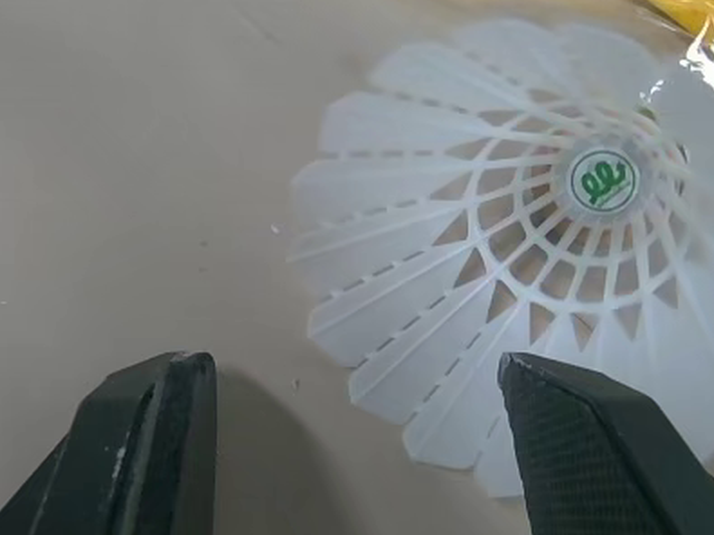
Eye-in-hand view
Q: What's the depth to the point at <615, 96>? Round it. Answer in a sentence.
A: That's 15 cm.
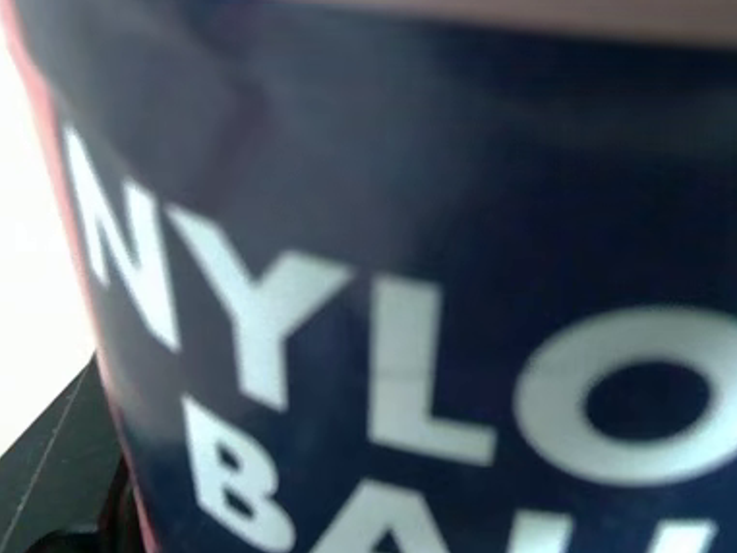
Q: What's the depth to the point at <668, 49>? Round it. Answer in a sentence.
A: That's 4 cm.
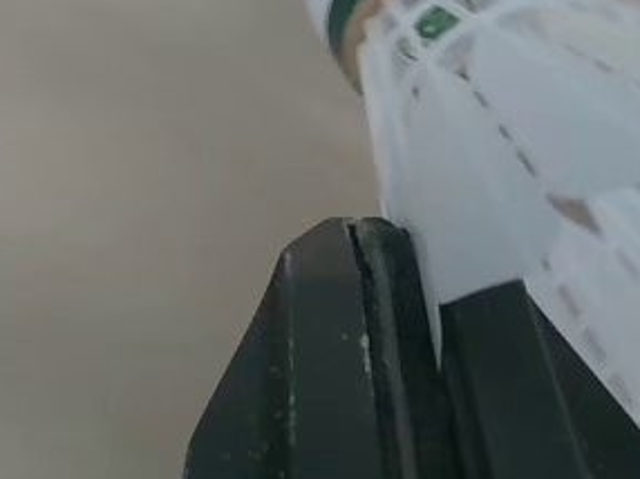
Q: What's the depth to the point at <457, 341>? Round it. Answer in a sentence.
A: That's 7 cm.
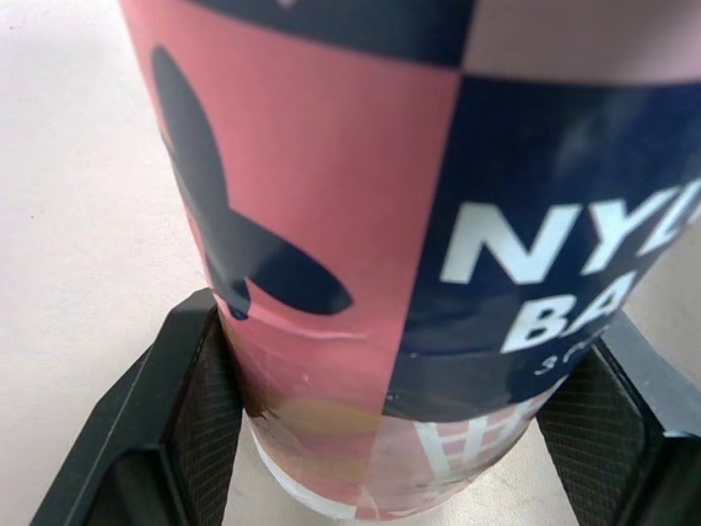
Q: What's the depth to the point at <630, 336>? Round it. Answer in a sentence.
A: That's 7 cm.
